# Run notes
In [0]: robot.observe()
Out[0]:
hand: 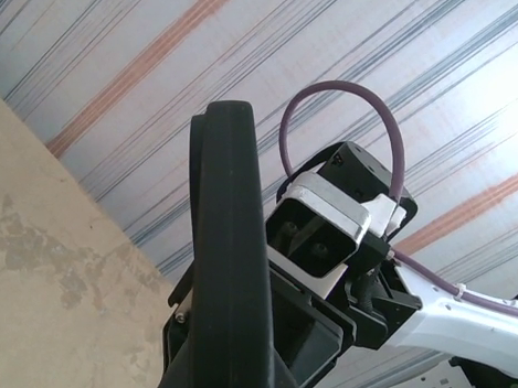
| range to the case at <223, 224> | 67 millimeters |
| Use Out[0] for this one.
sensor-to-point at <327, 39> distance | 672 millimeters |
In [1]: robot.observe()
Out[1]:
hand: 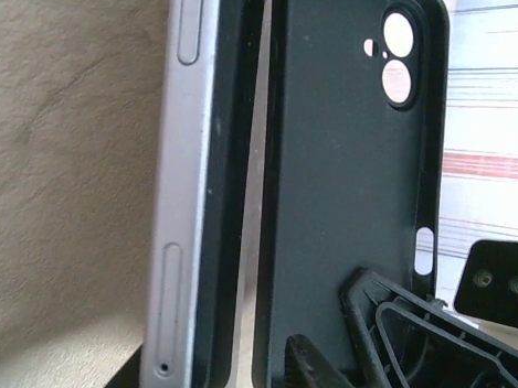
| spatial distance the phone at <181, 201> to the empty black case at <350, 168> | 101 millimeters |
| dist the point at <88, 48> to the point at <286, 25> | 63 millimeters |
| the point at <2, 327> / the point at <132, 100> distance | 58 millimeters |
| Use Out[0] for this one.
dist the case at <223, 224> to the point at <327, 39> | 660 millimeters |
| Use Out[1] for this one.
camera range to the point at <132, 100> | 103 millimeters |
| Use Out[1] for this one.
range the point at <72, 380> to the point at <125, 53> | 79 millimeters |
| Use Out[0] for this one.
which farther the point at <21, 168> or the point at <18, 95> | the point at <18, 95> |
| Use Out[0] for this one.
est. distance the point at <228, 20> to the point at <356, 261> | 545 millimeters |
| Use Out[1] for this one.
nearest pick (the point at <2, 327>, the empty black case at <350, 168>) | the point at <2, 327> |
